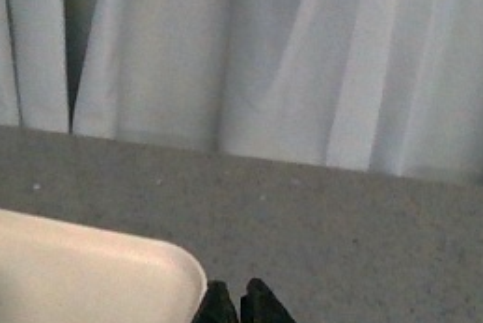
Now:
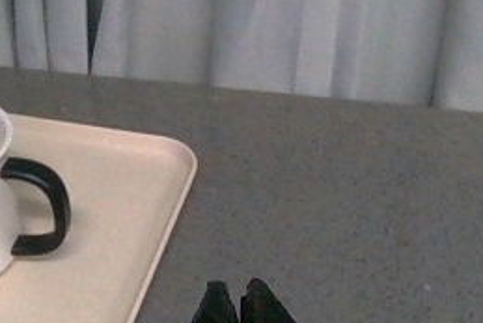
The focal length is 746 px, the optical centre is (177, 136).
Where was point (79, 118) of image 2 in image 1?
[56, 200]
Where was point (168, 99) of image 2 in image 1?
[168, 172]
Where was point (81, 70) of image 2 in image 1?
[60, 127]
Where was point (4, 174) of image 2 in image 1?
out of view
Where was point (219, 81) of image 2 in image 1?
[231, 147]
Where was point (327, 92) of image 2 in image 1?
[365, 164]
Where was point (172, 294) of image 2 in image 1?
out of view
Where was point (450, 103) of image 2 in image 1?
out of view
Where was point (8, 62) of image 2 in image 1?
out of view
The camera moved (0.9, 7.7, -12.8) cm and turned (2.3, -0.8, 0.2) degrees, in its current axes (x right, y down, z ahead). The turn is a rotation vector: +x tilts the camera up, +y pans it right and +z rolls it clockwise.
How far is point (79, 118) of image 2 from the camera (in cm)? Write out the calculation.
Same point in image 1: (56, 200)
Lens distortion: small
Corrected for the turn = (56, 200) rotated by (-2.3, 0.8, -0.2) degrees = (66, 231)
Shift in y = 231 - 118 = 113 px
Pixels from centre = 231 - 136 = 95 px
Depth = (focal length * move down - pixels from centre * move ahead) / shift = (746 * 7.7 - 95 * (-12.8)) / 113 = (5744.2 - (-1216)) / 113 = 6960.2 / 113 = 61.6 cm
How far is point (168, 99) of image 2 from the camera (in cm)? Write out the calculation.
Same point in image 1: (168, 172)
Lens distortion: small
Corrected for the turn = (168, 172) rotated by (-2.3, 0.8, -0.2) degrees = (179, 202)
Shift in y = 202 - 99 = 103 px
Pixels from centre = 202 - 136 = 66 px
Depth = (focal length * move down - pixels from centre * move ahead) / shift = (746 * 7.7 - 66 * (-12.8)) / 103 = (5744.2 - (-844.8)) / 103 = 6589 / 103 = 64.0 cm
